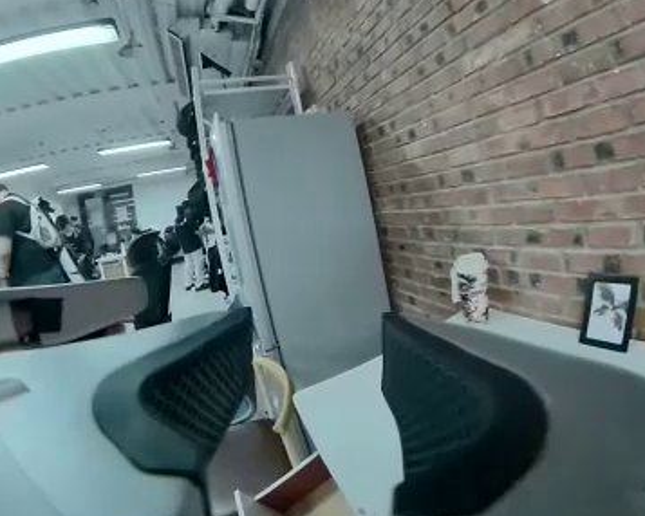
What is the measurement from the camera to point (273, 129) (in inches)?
33.43

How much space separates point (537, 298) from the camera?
611 millimetres

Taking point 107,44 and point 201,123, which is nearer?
point 201,123

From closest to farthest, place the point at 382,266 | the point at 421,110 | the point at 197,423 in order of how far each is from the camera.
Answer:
the point at 197,423, the point at 421,110, the point at 382,266

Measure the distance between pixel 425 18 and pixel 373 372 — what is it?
37.79 inches

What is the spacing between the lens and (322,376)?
105.9 centimetres

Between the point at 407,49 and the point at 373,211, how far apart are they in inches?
26.32

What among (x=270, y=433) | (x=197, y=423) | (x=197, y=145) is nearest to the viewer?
(x=197, y=423)

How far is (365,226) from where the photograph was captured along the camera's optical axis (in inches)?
41.41

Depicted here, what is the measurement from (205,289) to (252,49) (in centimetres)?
360.3

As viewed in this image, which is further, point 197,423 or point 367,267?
point 367,267

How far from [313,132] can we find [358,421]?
865mm

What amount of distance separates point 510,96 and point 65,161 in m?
4.802

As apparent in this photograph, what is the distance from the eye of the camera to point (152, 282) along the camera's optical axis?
4.063 feet

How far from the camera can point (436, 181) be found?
0.794m

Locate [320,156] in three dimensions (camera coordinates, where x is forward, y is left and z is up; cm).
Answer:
(93.4, 0.6, 36.4)

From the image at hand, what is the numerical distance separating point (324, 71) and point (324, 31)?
0.202m

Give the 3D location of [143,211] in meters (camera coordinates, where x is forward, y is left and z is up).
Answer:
(3.655, 2.697, 0.571)

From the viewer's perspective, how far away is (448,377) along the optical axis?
73 mm

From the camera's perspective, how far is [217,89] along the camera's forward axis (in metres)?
1.212

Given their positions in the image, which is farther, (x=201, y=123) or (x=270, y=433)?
(x=201, y=123)

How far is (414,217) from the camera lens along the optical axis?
0.946 metres

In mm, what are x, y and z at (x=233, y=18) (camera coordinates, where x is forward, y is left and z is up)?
(1304, 603, 1549)
